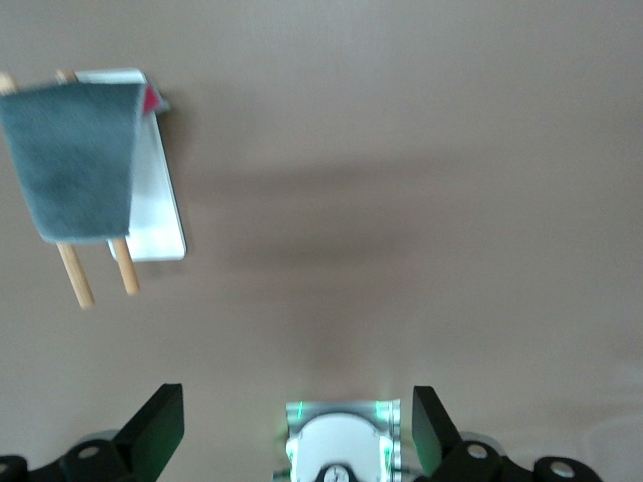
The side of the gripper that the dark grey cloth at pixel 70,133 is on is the left.
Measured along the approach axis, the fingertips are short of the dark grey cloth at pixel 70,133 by 21.4 cm.
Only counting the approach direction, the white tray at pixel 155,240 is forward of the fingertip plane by 37.3 cm.
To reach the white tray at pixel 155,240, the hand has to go left.
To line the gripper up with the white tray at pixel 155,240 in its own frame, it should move 22.3 cm left and 3.6 cm up.
